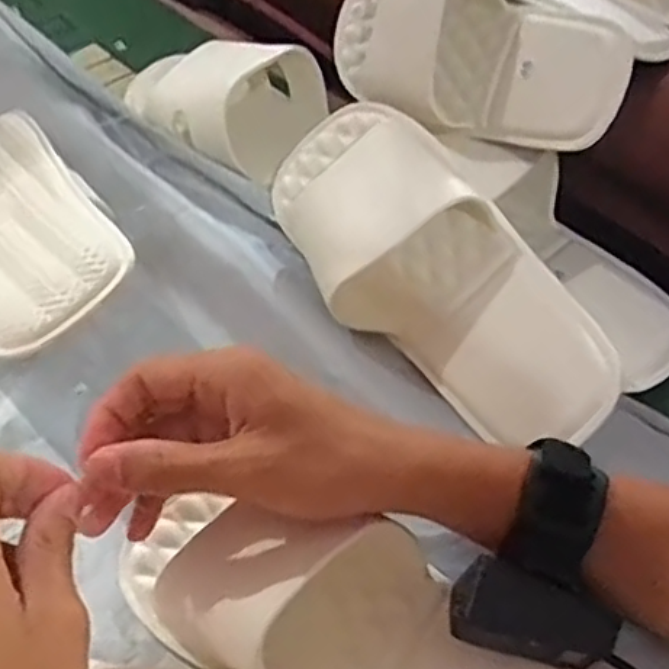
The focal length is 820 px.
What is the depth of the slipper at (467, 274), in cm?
48.8
